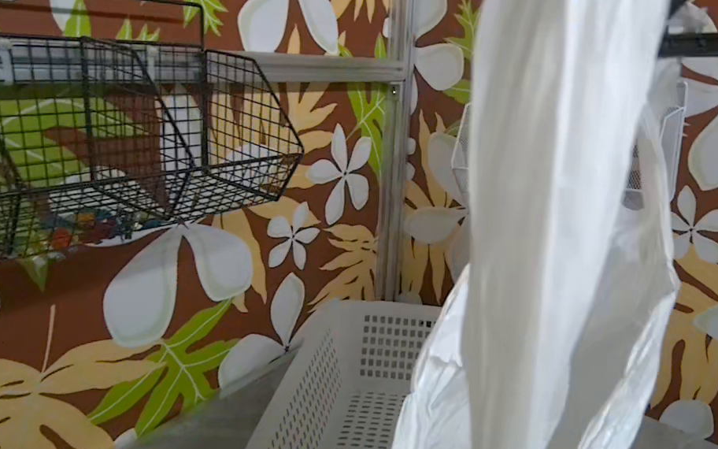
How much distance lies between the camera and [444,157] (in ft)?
2.87

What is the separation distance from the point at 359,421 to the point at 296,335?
0.23 metres

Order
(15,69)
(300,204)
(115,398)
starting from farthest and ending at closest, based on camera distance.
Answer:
(300,204) → (115,398) → (15,69)

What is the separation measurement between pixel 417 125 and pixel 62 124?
509 millimetres

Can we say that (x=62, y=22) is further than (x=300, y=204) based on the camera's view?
No

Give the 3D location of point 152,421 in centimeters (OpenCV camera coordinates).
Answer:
(-23.6, 22.0, 70.2)

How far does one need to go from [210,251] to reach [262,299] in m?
0.12

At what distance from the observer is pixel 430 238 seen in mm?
930

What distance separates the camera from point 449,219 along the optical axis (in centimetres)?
89.3

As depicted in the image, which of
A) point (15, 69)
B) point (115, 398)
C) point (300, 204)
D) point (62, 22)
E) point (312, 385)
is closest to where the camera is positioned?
point (15, 69)

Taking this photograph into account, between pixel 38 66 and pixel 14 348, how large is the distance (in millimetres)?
246

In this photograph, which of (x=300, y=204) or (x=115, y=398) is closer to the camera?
(x=115, y=398)

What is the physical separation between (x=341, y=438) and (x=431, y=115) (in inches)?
19.29

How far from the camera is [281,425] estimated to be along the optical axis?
1.737 ft

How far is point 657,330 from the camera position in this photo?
0.563ft

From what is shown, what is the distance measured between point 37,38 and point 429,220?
59.0 cm

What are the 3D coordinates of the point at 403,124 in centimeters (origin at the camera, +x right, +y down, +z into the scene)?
(8.1, -15.9, 90.4)

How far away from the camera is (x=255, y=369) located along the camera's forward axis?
0.81 metres

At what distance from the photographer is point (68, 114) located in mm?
548

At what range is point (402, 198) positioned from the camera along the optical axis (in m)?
0.94

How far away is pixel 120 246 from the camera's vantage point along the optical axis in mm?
624

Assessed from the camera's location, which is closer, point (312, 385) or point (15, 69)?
point (15, 69)

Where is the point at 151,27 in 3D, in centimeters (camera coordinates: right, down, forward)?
(-19.7, -18.3, 58.7)
